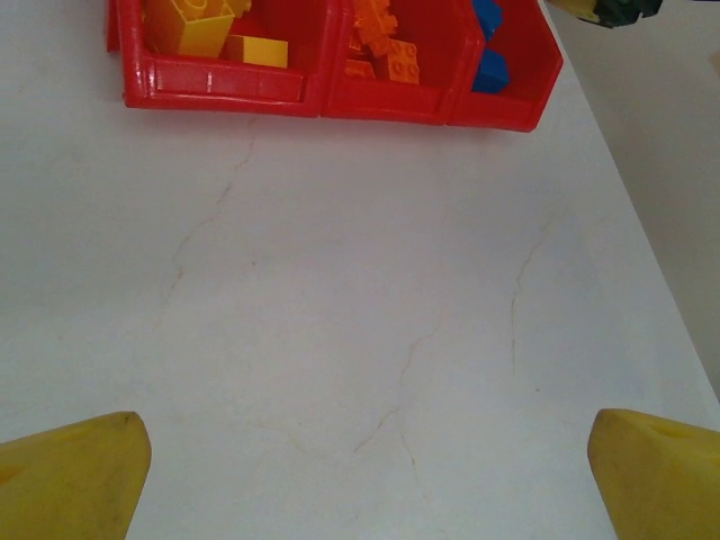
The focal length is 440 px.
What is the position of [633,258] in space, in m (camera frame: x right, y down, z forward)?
(0.325, -0.013, 0.521)

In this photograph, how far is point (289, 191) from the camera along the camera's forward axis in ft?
0.993

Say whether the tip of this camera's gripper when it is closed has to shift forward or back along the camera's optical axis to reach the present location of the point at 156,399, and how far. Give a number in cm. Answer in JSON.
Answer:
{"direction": "forward", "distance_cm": 13.2}

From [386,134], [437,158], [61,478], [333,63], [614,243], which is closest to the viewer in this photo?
[61,478]

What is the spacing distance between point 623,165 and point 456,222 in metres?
0.398

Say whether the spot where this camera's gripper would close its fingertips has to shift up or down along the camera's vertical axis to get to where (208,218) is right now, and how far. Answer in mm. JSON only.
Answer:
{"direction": "up", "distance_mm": 65}

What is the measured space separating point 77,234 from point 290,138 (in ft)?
0.497

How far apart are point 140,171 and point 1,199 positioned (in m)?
0.067

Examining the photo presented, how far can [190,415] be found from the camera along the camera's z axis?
23.1 centimetres

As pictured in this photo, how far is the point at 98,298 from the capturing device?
0.738 feet

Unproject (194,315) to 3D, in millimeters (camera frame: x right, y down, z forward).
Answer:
(-93, 26, 247)

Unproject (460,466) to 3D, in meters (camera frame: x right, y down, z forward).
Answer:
(0.070, 0.138, 0.308)

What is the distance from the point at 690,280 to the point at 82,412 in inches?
27.10

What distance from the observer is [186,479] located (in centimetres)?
22.1

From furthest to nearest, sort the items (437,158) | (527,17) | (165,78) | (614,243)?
(614,243) > (527,17) > (437,158) > (165,78)

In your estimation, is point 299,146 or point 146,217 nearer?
point 146,217

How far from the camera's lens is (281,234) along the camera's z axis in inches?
11.42

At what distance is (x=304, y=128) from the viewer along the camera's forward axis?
0.325 metres

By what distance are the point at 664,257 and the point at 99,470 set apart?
0.704 metres

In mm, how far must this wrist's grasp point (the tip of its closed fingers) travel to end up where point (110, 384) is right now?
177

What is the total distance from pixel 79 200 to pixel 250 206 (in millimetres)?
94

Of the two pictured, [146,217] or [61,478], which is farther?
[146,217]

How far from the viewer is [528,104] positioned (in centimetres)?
41.1

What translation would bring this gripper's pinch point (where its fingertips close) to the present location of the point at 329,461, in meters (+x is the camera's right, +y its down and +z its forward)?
(-0.020, 0.079, 0.168)

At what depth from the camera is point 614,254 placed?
1.643 feet

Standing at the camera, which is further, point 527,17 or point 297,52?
point 527,17

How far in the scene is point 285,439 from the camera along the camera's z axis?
0.252 m
